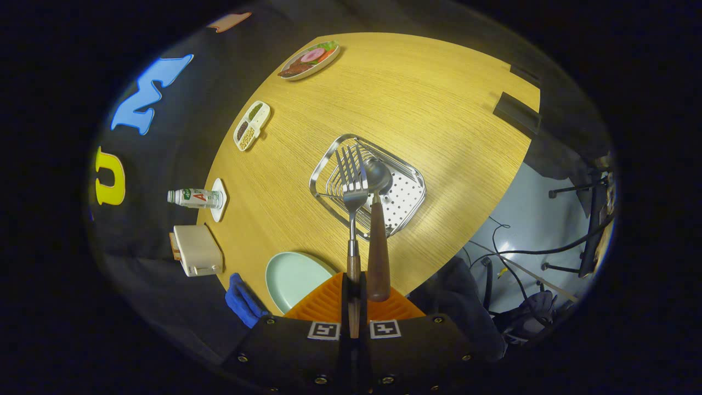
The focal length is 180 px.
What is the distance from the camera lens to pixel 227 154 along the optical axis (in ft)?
1.677

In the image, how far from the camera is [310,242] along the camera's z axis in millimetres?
301

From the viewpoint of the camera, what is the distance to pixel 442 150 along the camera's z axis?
0.712ft

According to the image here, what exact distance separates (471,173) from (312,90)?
0.403 metres

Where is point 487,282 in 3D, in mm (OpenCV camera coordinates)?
(606, 411, 580)

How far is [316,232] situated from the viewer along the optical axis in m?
0.296

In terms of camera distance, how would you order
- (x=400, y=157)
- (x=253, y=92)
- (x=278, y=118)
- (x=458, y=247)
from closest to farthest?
(x=458, y=247) < (x=400, y=157) < (x=278, y=118) < (x=253, y=92)

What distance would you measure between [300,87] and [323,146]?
26.7 cm

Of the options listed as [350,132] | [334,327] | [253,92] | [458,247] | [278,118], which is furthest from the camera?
[253,92]

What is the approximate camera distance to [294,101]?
37.0cm

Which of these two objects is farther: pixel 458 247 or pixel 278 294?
pixel 278 294

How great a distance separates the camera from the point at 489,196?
18.3 centimetres

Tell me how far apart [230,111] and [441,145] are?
752 mm

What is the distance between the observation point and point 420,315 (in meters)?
0.077

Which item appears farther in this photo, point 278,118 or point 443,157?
point 278,118

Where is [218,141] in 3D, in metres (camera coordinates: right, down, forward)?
(-0.572, -0.303, 0.541)

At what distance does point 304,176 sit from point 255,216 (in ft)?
0.598

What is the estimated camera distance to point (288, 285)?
12.22 inches

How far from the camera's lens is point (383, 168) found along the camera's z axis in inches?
9.10

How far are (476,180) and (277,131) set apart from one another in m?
0.432

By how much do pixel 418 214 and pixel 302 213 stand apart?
7.86 inches

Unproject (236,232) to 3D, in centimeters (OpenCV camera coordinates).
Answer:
(-34.0, 9.3, 43.0)

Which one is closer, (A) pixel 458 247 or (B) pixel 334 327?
(B) pixel 334 327
